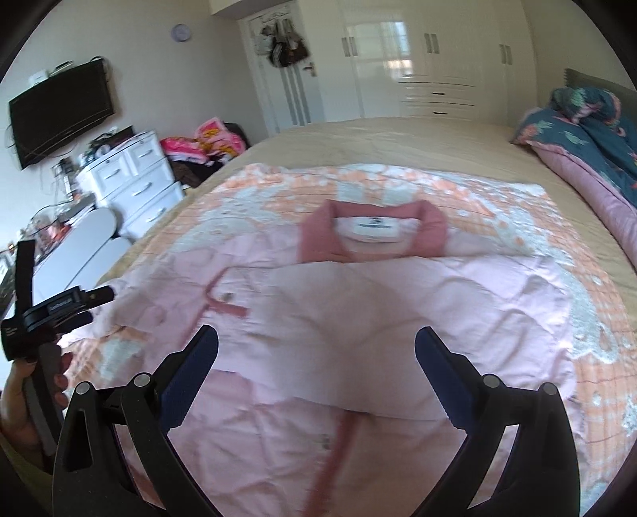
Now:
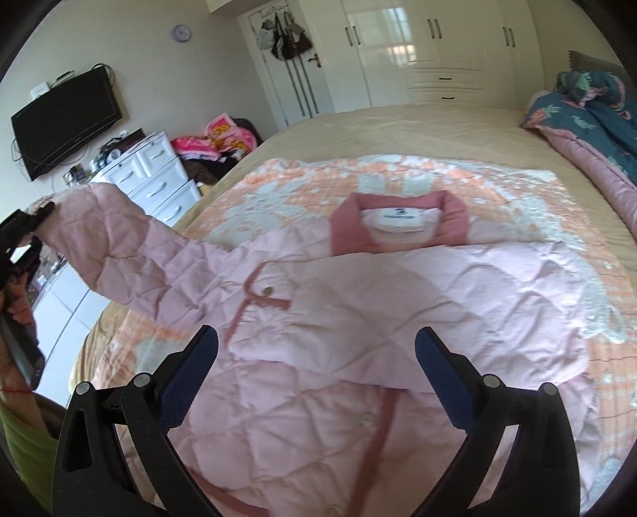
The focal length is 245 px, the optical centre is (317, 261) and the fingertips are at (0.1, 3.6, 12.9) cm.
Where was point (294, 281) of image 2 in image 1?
[254, 288]
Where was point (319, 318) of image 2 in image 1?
[275, 329]
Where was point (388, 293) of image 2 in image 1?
[353, 305]
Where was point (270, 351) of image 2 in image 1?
[224, 361]
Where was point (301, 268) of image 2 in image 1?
[264, 275]
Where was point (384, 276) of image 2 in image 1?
[349, 287]
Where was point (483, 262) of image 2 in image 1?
[461, 276]
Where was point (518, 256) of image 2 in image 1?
[500, 270]
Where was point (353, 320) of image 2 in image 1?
[312, 333]
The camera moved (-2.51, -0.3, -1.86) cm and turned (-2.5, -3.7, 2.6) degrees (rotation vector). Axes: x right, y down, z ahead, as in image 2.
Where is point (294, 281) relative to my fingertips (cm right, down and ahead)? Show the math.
Match in image 1: (254, 288)
Lens distortion: small
With the camera's turn undone = (254, 288) rotated by (2.5, 3.7, -2.6) degrees = (272, 279)
Shift in x = 272 − 294 = -22 px
Pixels from centre = 272 − 317 = -45 px
Depth = (focal length × move right − pixels from centre × move ahead) ÷ shift = (245 × (-2.51) − (-45) × (-1.86)) ÷ (-22) = (-614.95 − 83.7) ÷ (-22) = -698.65 ÷ (-22) = 31.8 cm
Right of the camera = (x − centre x) × depth ÷ focal length = (294 − 317) × 31.8 ÷ 245 = -3.0 cm
Down from the camera = (y − centre y) × depth ÷ focal length = (281 − 261) × 31.8 ÷ 245 = 2.6 cm
From the fingertips = (right, down, depth) − fingertips = (-3.0, 2.6, 31.8) − (0.1, 3.6, 12.9) = (-3.1, -1.0, 18.9) cm
Between the fingers? no
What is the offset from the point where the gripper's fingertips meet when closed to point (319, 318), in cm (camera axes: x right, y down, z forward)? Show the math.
Match in image 1: (275, 329)
Lens distortion: small
With the camera's turn undone = (275, 329) rotated by (2.5, 3.7, -2.6) degrees = (294, 319)
Shift in x = 294 − 319 = -25 px
Pixels from centre = 294 − 317 = -23 px
Depth = (focal length × move right − pixels from centre × move ahead) ÷ shift = (245 × (-2.51) − (-23) × (-1.86)) ÷ (-25) = (-614.95 − 42.78) ÷ (-25) = -657.73 ÷ (-25) = 26.3 cm
Right of the camera ≈ 0.2 cm
Down from the camera ≈ 6.3 cm
From the fingertips = (right, down, depth) − fingertips = (0.2, 6.3, 26.3) − (0.1, 3.6, 12.9) = (0.1, 2.7, 13.4) cm
Between the fingers? no
